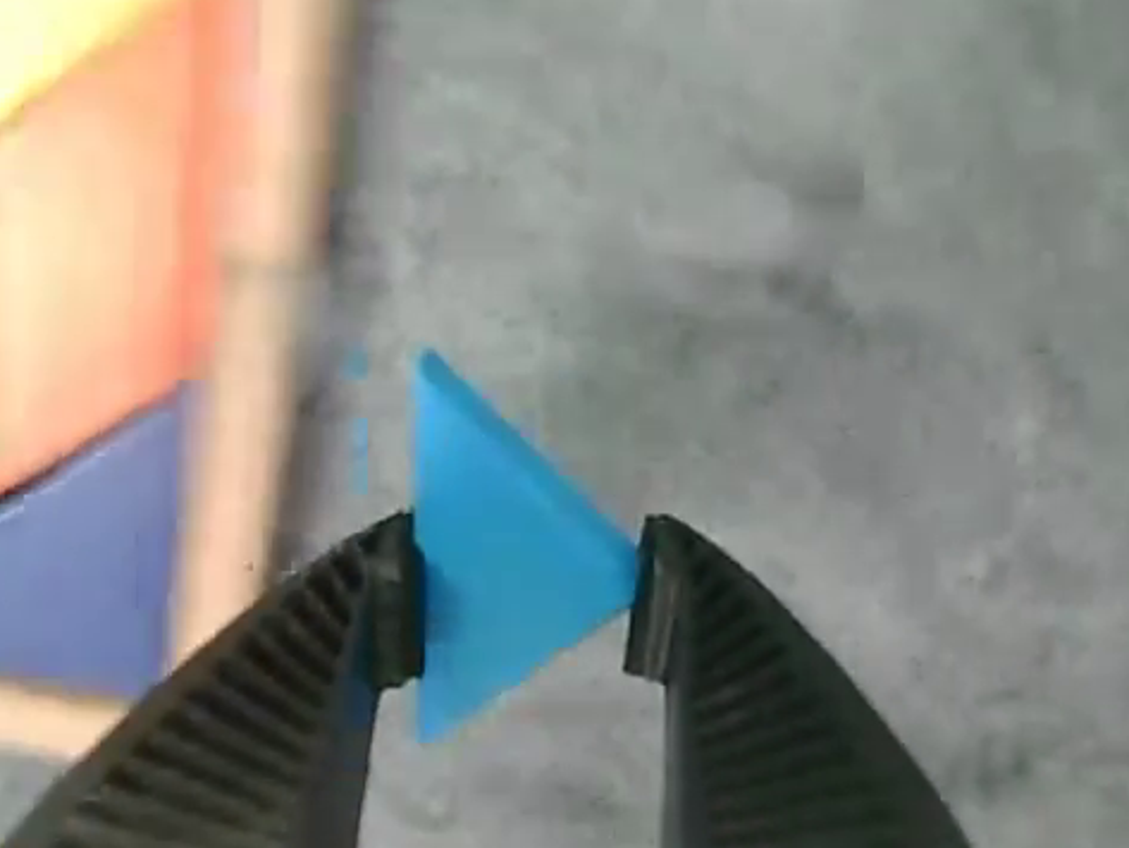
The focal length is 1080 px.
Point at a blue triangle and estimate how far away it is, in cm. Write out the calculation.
Location: (528, 569)
Edge pixels: (419, 546), (629, 541)
Apparent size = √((629 − 419)² + (546 − 541)²) = 210 px
Real size ≈ 2.3 cm
Distance = focal length × real size / apparent size = 1080 × 2.3 / 210 = 11.8 cm
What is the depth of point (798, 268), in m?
0.139
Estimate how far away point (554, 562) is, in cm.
11.9
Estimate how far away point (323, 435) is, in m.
0.146
